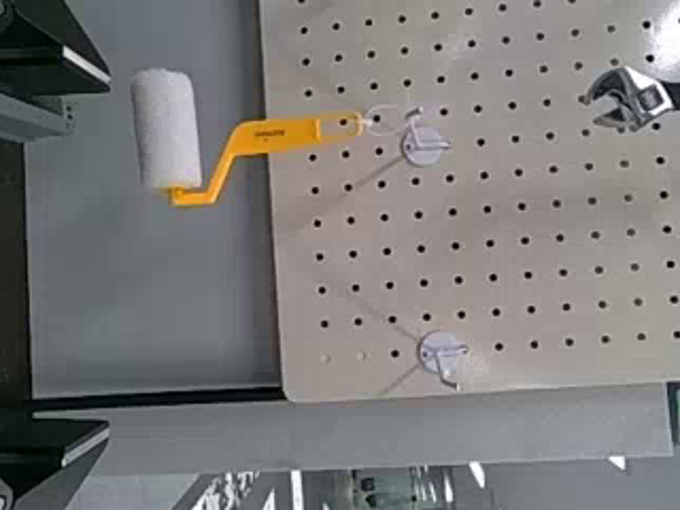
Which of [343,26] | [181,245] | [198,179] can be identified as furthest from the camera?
[181,245]

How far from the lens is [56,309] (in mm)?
444

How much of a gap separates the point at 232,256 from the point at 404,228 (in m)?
0.16

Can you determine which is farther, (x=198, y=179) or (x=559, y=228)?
(x=559, y=228)

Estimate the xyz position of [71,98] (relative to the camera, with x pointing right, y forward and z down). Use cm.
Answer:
(-27.0, 45.4, -15.7)

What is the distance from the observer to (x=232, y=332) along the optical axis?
1.412 feet

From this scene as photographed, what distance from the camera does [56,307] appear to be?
44.4 cm

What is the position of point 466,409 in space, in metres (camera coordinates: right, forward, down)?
(0.112, 0.410, 0.138)

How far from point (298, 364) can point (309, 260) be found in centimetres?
9.0

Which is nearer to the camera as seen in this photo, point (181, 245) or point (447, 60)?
point (447, 60)

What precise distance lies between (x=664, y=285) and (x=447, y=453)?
22.9 centimetres

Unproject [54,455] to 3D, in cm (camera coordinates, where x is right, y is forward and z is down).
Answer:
(-6.4, 10.0, 4.5)

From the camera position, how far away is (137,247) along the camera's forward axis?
441mm

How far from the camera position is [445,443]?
41.0cm

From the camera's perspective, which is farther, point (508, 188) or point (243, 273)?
point (243, 273)

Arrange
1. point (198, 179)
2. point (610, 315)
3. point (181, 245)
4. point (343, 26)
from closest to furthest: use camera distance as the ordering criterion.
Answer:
1. point (198, 179)
2. point (610, 315)
3. point (343, 26)
4. point (181, 245)

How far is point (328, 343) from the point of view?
1.281 feet

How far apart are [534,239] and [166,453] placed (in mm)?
381

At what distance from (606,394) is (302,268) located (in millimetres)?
288

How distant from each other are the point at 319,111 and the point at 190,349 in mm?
251

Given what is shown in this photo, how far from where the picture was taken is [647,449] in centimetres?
39.9

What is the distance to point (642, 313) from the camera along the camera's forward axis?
1.234 ft

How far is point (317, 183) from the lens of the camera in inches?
15.70
